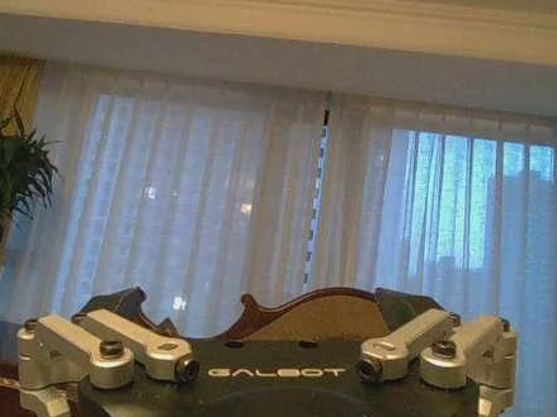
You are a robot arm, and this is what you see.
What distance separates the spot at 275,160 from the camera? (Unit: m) Maybe 3.21 metres.
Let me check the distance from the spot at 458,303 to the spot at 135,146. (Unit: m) Around 2.23 metres, point to point.
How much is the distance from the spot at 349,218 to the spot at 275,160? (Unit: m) Approximately 0.59 metres.
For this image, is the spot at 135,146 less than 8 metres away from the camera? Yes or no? Yes.
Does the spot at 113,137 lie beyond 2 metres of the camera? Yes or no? Yes.
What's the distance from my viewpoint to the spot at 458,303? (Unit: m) Depth: 3.01 metres.
